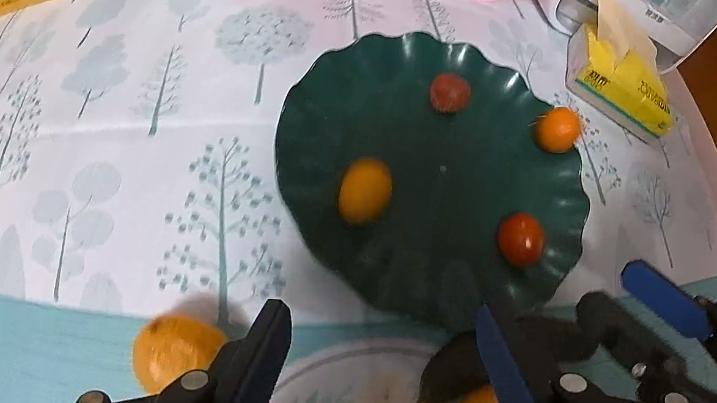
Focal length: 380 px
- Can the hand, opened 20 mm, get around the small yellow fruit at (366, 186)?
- no
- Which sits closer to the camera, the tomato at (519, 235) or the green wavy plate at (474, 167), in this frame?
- The tomato, by the look of it.
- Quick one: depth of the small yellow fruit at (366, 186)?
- 218 mm, roughly.
